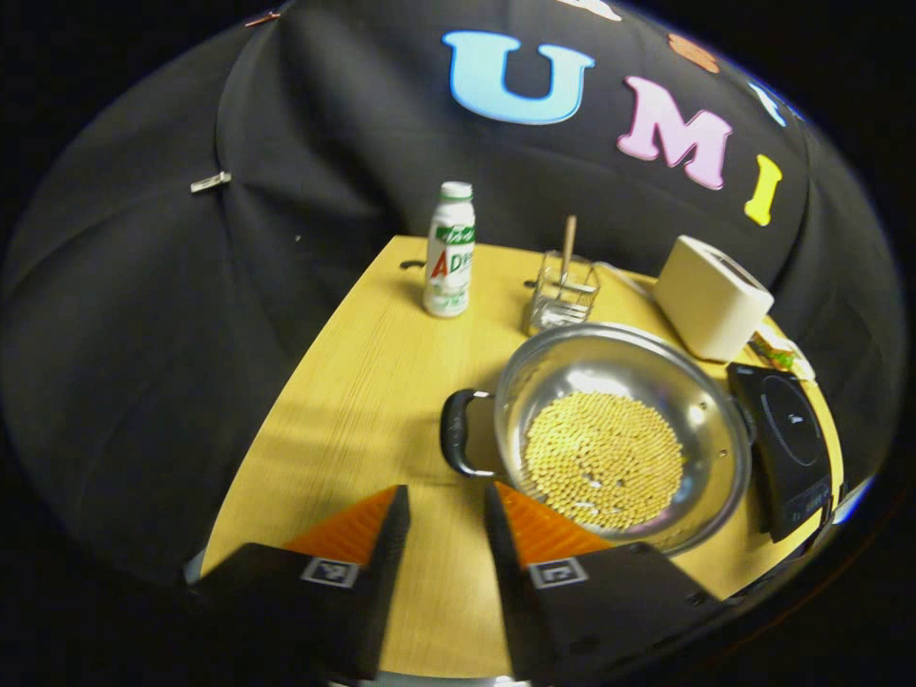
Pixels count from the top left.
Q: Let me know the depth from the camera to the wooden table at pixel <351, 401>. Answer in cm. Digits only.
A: 30
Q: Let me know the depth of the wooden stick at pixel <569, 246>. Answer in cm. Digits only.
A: 41
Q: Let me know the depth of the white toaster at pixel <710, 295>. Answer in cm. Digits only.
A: 37
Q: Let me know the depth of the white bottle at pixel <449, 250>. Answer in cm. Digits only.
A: 35
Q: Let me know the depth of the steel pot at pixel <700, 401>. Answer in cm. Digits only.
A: 27
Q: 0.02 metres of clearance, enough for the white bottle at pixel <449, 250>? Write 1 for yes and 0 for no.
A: 0
